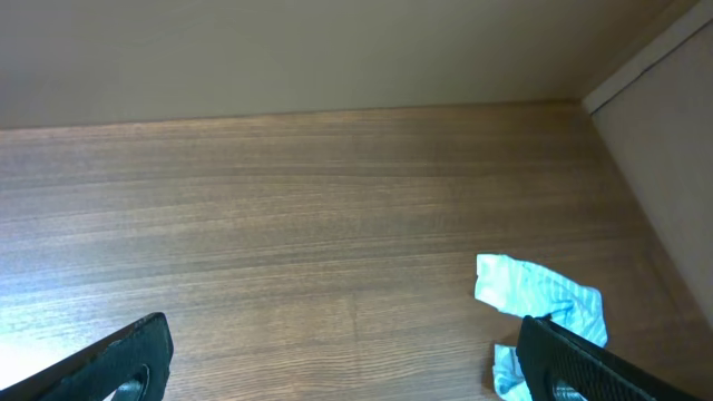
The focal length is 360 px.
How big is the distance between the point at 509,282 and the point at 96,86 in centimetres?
57.8

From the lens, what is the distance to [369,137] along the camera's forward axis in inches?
21.81

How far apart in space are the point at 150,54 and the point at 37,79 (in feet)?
0.46

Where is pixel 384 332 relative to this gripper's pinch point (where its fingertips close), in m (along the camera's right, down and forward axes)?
(0.038, 0.123, 0.335)

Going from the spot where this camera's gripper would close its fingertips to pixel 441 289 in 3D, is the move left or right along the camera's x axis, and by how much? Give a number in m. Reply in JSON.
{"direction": "right", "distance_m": 0.114}

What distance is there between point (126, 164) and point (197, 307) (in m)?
0.22

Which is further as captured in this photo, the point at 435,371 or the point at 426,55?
the point at 426,55

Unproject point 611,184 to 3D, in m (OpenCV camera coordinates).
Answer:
(0.417, -0.025, 0.578)

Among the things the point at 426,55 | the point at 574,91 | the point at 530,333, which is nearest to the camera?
the point at 530,333

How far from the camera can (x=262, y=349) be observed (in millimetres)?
404

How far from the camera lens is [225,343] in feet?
1.32

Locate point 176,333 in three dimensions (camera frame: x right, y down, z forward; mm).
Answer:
(-196, 149, 400)

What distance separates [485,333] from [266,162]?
14.41 inches

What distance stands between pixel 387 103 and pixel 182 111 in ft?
1.00

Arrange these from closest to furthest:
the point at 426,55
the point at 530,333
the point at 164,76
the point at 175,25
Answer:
the point at 530,333 < the point at 175,25 < the point at 164,76 < the point at 426,55

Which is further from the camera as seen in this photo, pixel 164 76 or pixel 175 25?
pixel 164 76

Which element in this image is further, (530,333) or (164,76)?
(164,76)

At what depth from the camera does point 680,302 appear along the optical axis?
19.71 inches

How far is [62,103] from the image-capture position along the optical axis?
1.500 feet

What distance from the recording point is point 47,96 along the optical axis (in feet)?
1.46

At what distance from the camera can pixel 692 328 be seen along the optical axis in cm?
48.6

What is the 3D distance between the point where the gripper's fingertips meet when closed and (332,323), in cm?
35.1

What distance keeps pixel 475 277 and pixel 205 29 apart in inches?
17.44

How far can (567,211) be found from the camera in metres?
0.54

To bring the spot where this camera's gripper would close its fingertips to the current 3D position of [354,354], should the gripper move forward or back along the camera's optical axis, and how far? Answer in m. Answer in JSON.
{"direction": "forward", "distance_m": 0.319}

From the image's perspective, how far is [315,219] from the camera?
483 mm

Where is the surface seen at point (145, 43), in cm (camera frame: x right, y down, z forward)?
(-23.2, -17.4, 40.0)
